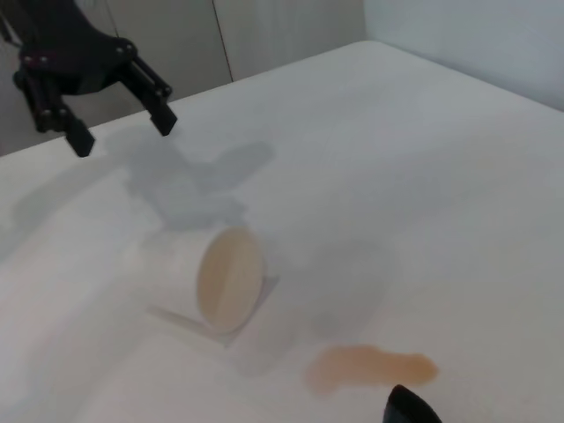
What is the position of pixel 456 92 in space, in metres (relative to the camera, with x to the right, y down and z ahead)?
(0.197, -0.142, 0.630)

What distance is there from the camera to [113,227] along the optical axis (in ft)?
1.646

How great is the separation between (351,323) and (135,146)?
38.5cm

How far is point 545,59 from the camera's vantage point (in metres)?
0.552

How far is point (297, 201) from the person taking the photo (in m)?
0.493

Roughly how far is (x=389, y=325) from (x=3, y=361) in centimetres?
27.3

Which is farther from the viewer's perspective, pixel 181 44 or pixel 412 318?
pixel 181 44

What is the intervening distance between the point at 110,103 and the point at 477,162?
4.801ft

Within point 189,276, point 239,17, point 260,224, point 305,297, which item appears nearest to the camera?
point 189,276

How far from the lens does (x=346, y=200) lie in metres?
0.483

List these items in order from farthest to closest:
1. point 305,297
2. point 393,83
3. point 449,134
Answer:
point 393,83, point 449,134, point 305,297

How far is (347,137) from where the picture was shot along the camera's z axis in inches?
22.76

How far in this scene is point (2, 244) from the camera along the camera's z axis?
50.6 cm

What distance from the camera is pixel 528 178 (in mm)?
469

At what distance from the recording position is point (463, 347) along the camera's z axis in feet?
1.100

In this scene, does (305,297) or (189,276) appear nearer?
(189,276)

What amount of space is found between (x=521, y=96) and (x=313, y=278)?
35.0cm

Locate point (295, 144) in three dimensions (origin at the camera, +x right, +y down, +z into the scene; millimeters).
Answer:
(8, -75, 584)

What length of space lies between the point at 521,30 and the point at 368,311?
0.376 meters

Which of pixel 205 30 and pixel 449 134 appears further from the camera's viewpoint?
pixel 205 30

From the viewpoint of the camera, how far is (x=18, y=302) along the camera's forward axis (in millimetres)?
433

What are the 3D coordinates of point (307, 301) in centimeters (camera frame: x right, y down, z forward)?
(1.4, 6.5, 38.6)

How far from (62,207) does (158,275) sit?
0.245 m
